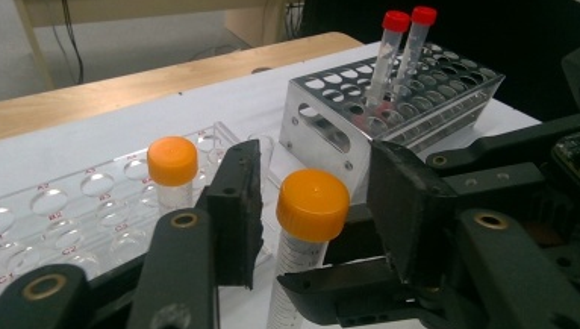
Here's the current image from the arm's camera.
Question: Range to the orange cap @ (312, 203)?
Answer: Maybe 3.7 inches.

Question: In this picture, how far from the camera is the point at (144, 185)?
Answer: It's about 7.4 inches away.

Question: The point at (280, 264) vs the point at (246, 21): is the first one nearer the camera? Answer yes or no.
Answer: Yes

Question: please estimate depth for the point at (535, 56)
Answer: I'd estimate 34.9 inches.

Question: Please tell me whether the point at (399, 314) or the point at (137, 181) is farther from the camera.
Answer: The point at (137, 181) is more distant.

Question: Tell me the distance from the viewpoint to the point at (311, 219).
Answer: The depth is 3.6 inches.

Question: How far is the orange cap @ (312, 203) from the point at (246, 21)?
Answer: It's about 83.7 inches.

